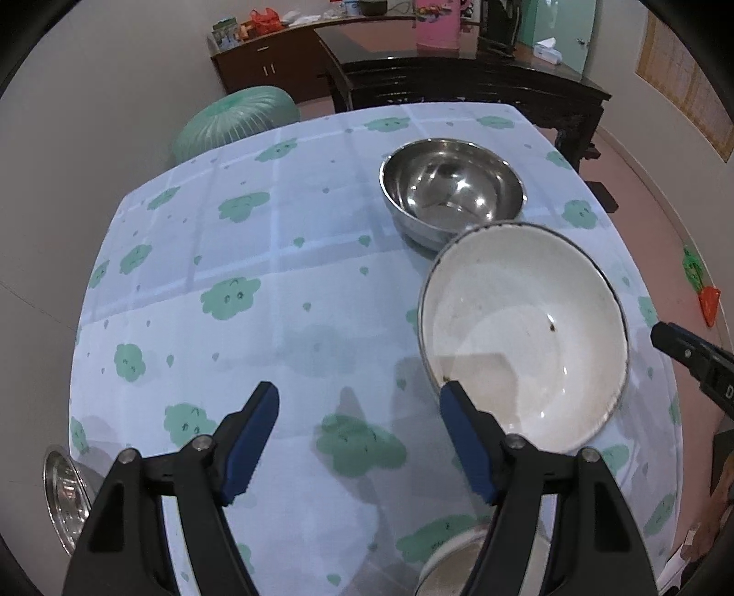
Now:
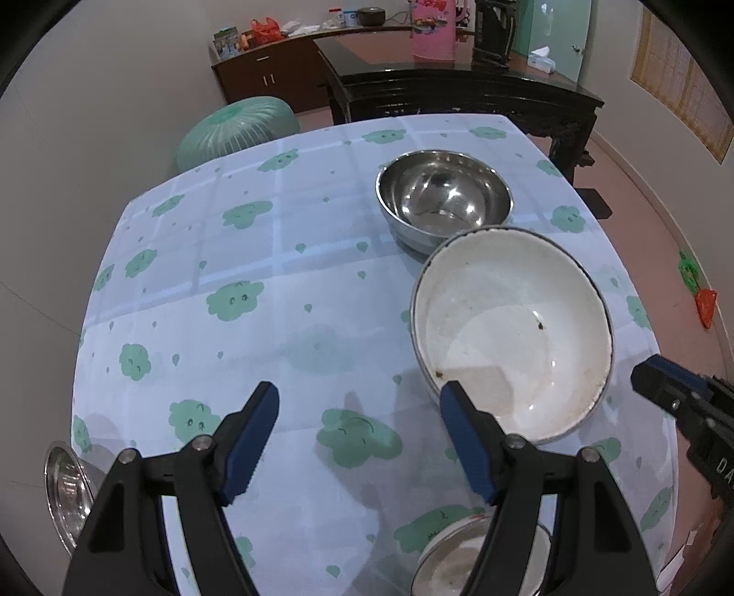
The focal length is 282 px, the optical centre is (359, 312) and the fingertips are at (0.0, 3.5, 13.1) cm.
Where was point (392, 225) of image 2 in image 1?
[396, 218]
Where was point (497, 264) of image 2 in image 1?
[509, 262]
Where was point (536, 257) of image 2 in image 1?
[549, 254]
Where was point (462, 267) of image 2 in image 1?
[473, 265]
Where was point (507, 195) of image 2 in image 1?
[520, 188]
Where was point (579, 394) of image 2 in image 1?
[592, 402]
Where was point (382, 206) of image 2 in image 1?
[386, 197]
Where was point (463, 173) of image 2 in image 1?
[473, 164]
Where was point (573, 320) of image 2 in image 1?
[586, 322]
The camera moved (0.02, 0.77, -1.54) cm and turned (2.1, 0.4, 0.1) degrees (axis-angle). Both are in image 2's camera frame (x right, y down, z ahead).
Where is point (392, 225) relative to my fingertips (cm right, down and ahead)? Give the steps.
Same point in image 1: (396, 218)
Lens distortion: small
Without the rotation = (396, 218) rotated by (-2.1, -0.4, -0.1) degrees = (393, 229)
Shift in y = 229 - 225 = 4 px, too small to triangulate
Depth by eye ~ 23.2 cm
Right of the camera ~ 2.8 cm
Down from the camera ~ -7.5 cm
Offset = (right, down, depth) - fingertips = (2.8, -7.5, 23.2) - (0.0, 3.5, 13.1) = (2.8, -11.0, 10.1) cm
Between the fingers? no
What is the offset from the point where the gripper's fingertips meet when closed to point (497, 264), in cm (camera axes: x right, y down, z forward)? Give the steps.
Same point in image 1: (509, 262)
Lens distortion: too large to triangulate
Depth by eye ~ 22.3 cm
Right of the camera ~ 12.1 cm
Down from the camera ~ -4.2 cm
Offset = (right, down, depth) - fingertips = (12.1, -4.2, 22.3) - (0.0, 3.5, 13.1) = (12.1, -7.7, 9.2) cm
Between the fingers? no
